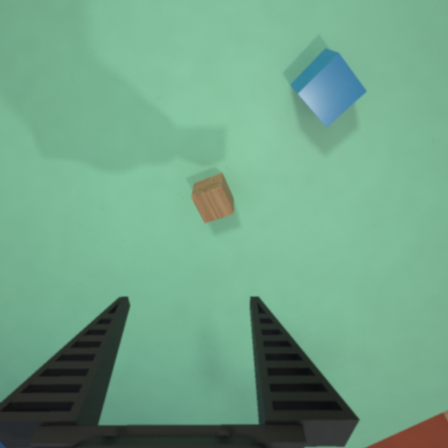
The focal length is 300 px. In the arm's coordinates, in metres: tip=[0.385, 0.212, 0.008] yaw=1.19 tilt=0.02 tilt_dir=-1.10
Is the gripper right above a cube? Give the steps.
Cube: pixel (212, 197)
Where the gripper would land: (202, 202)
Gap right in the image ≈ 0.008 m
Gap up in the image ≈ 0.004 m
Image right, in the arm's axes = (cos(yaw), sin(yaw)) = (cos(1.19), sin(1.19)) = (0.372, 0.928)
Image up, in the arm's axes = (-sin(yaw), cos(yaw)) = (-0.928, 0.372)
Move = gap right × image right + gap up × image up = 0.008 × (0.372, 0.928) + 0.004 × (-0.928, 0.372) = (-0.001, 0.009) m
Target = tip + move = (0.385, 0.212) + (-0.001, 0.009) = (0.384, 0.221) m
Distance to move = √((-0.001)² + 0.009²) = 0.009 m
Lined up (within 0.02 m)? 0.009 < 0.02, so yes
